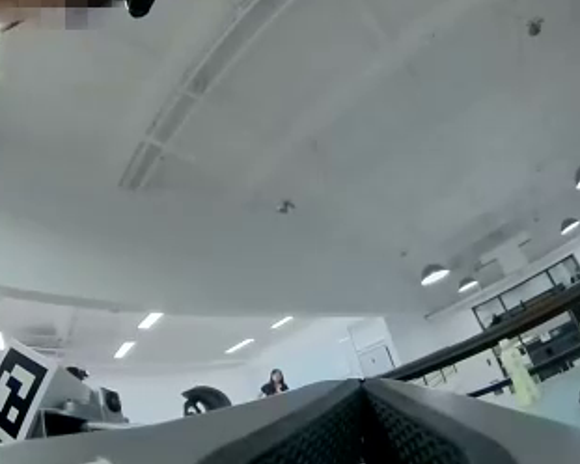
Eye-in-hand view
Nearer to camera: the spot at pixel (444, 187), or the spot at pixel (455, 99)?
spot at pixel (455, 99)
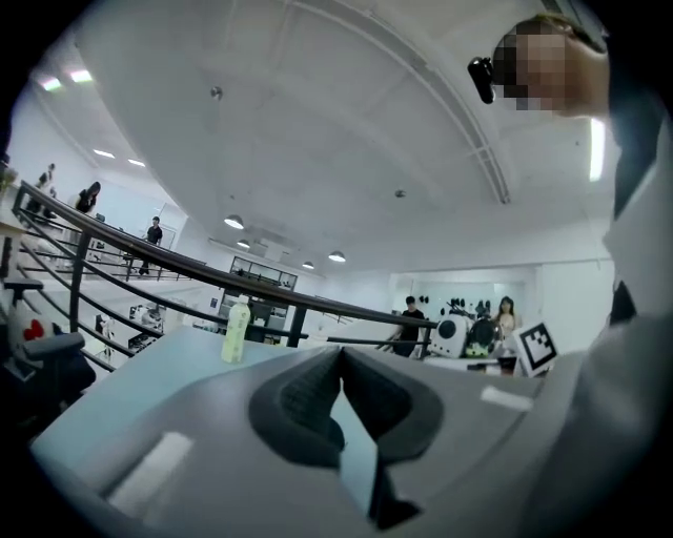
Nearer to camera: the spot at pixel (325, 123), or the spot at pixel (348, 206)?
spot at pixel (325, 123)
